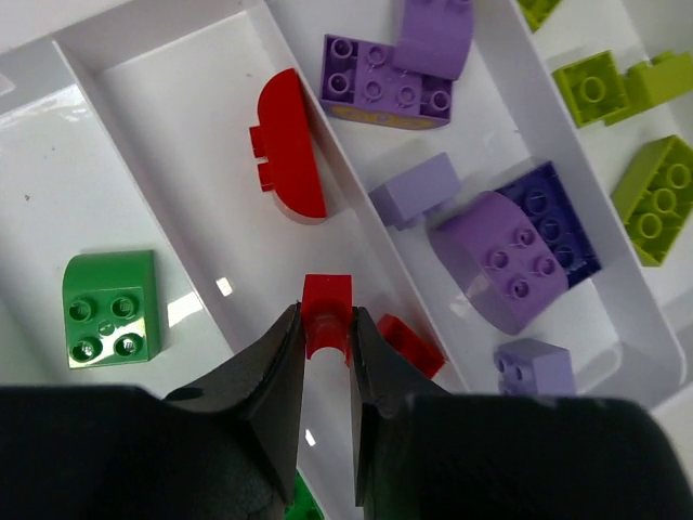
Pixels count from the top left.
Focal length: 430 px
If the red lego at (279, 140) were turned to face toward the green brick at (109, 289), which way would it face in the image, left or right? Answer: left
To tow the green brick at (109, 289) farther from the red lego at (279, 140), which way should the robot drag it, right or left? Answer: left
